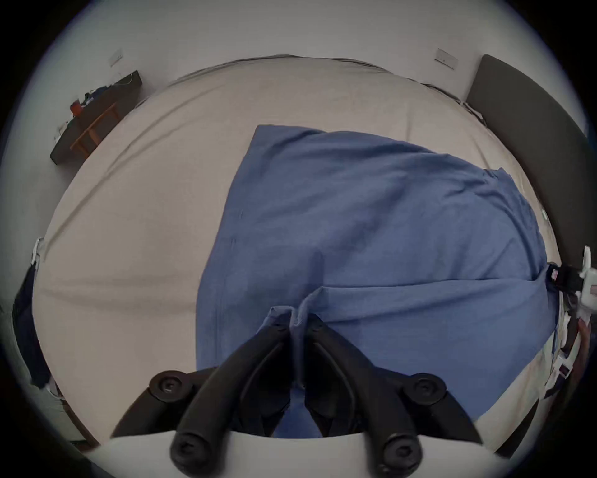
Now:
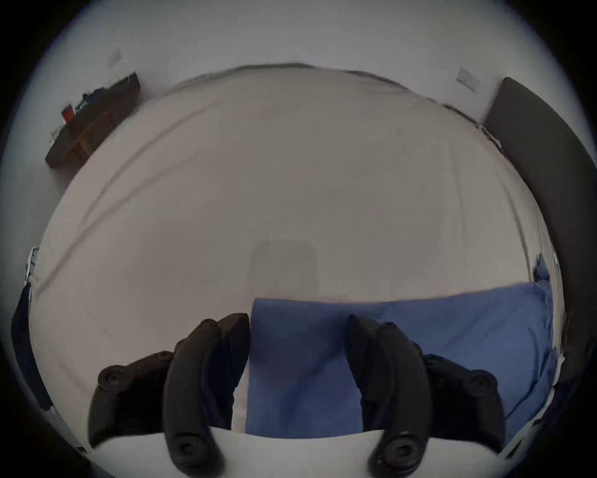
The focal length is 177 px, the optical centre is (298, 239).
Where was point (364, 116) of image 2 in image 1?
[333, 87]
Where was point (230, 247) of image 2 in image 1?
[233, 143]
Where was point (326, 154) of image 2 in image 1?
[298, 105]
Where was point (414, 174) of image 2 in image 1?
[365, 113]
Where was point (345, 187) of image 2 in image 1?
[308, 117]
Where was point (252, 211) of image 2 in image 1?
[248, 129]
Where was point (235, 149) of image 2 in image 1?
[237, 108]
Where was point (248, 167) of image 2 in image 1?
[245, 114]
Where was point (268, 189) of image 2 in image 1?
[258, 121]
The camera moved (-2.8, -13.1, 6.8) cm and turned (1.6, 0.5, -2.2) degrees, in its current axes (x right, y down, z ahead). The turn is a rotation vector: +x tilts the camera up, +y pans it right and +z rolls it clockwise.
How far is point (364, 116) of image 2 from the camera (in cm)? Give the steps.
In image 1: (333, 87)
Lens distortion: too large to triangulate
Depth ≈ 27.3 cm
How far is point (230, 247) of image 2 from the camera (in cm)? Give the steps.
In image 1: (233, 143)
Lens distortion: too large to triangulate
Depth ≈ 13.8 cm
